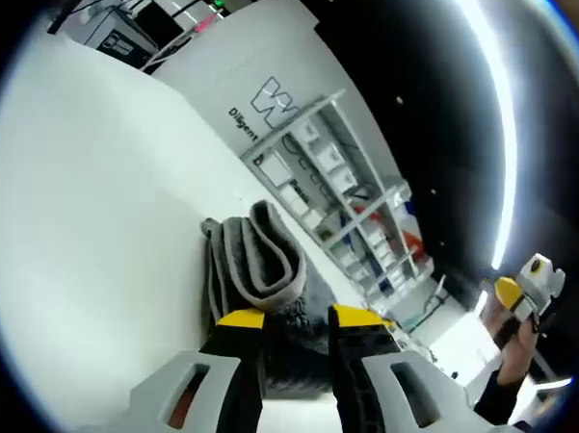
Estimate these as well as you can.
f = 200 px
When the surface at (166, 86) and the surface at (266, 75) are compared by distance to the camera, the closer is the surface at (166, 86).
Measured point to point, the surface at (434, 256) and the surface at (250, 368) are 20.2 ft apart.
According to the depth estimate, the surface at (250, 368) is 0.2 ft from the camera.
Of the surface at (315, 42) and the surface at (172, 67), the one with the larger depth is the surface at (315, 42).
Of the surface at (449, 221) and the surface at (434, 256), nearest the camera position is the surface at (449, 221).
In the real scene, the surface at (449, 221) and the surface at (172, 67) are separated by 19.0 ft, point to point.
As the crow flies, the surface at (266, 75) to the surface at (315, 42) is 3.4 ft.
